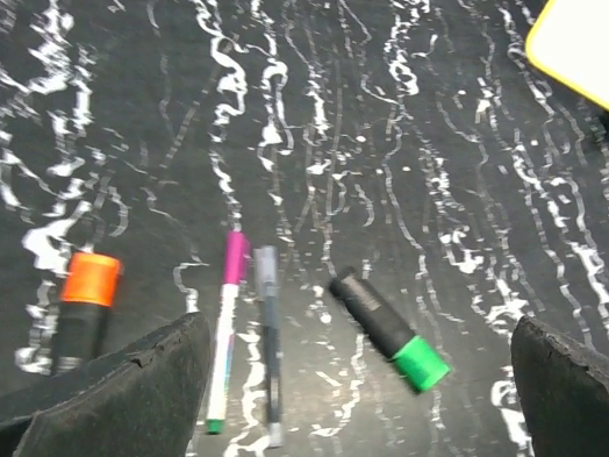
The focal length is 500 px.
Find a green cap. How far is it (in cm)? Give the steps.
Location: (415, 359)
Endpoints: (404, 346), (436, 383)
Size in pixels = √((436 − 404)² + (383 − 346)²) = 49 px
Actual size ≈ 3.5 cm
Distance from the camera = focal length × actual size / size in pixels = 500 × 3.5 / 49 = 35.7 cm
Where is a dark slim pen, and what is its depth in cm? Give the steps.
Location: (265, 255)
Endpoints: (264, 247), (273, 446)
Size in pixels = √((273 − 264)² + (446 − 247)²) = 199 px
Actual size ≈ 14.0 cm
Distance from the camera = focal length × actual size / size in pixels = 500 × 14.0 / 199 = 35.2 cm
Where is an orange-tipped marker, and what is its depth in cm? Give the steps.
Location: (94, 269)
Endpoints: (59, 310), (107, 321)
Size in pixels = √((107 − 59)² + (321 − 310)²) = 49 px
Actual size ≈ 3.0 cm
Distance from the camera = focal length × actual size / size in pixels = 500 × 3.0 / 49 = 30.6 cm
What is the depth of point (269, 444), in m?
0.328
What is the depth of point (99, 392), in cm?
8.9
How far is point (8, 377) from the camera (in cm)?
30.1
